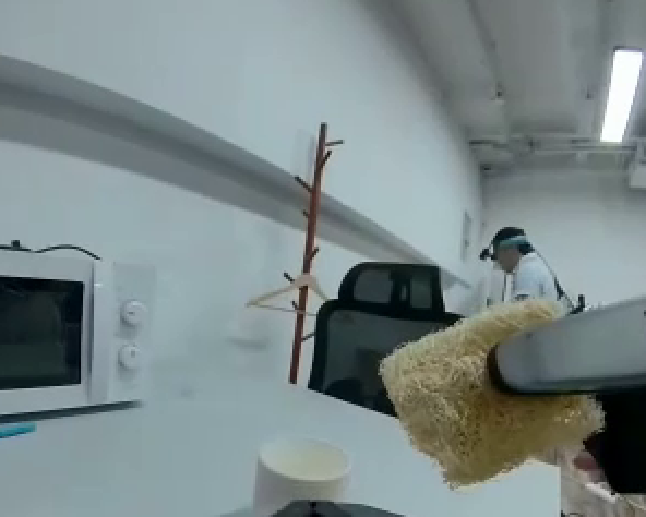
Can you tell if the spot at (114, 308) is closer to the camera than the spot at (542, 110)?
Yep

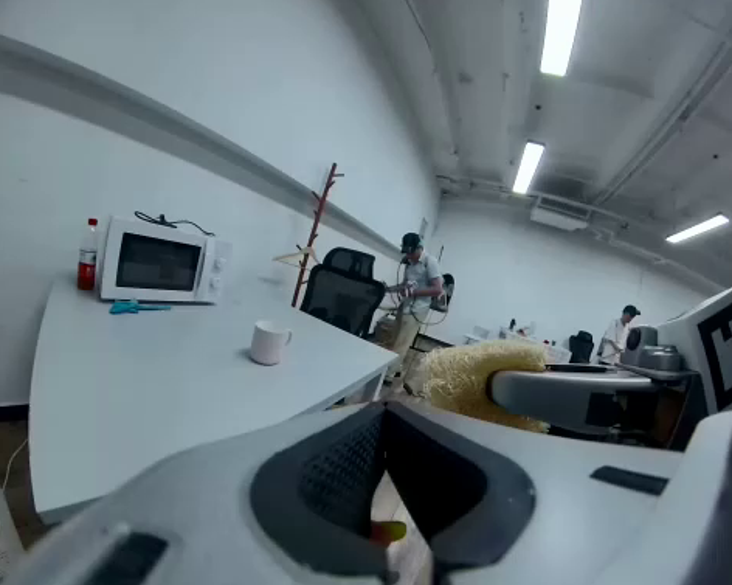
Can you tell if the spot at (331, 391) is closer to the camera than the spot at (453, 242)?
Yep

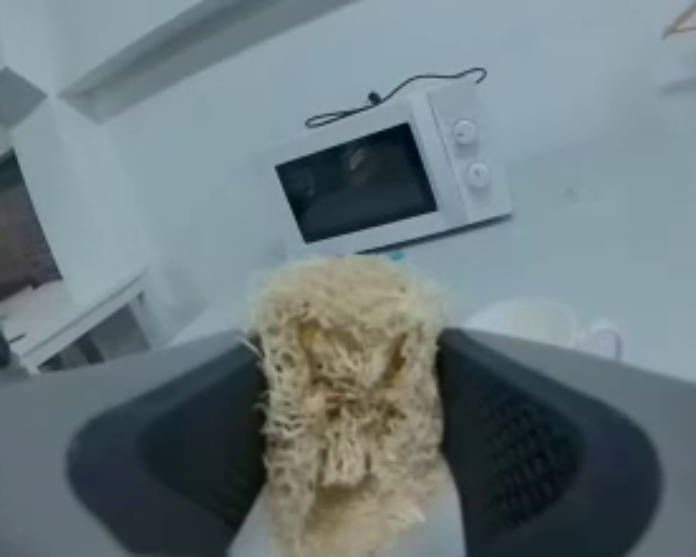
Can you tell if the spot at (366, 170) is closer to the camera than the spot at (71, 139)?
Yep

